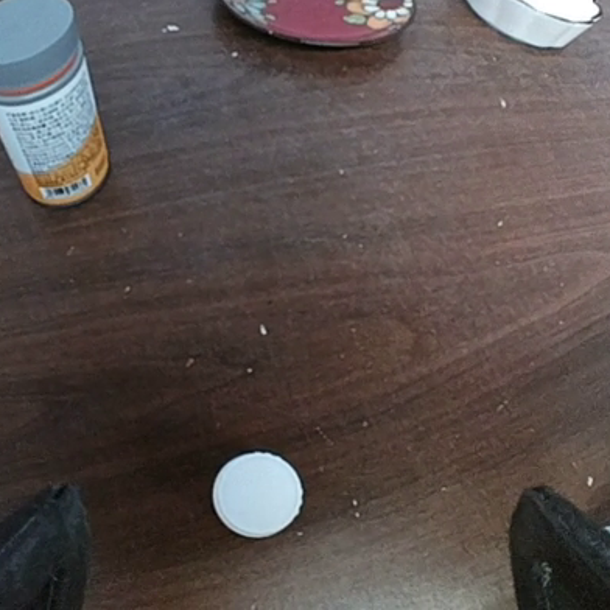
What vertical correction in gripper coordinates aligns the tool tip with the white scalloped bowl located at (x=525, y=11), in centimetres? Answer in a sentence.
The up/down move of the end effector in its own frame that lines it up with the white scalloped bowl located at (x=525, y=11) is 11.3 cm up.
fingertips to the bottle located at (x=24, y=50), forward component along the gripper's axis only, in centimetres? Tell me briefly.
Approx. 13.6 cm.
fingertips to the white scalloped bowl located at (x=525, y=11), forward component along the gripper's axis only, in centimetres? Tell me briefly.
Approx. 36.0 cm.
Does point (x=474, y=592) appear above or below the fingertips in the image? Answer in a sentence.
Point (x=474, y=592) appears below the fingertips in the image.
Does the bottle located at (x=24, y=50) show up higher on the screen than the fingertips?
Yes.
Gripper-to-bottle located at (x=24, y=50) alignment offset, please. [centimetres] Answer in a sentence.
Slide 11.3 cm to the left and 8.6 cm up.
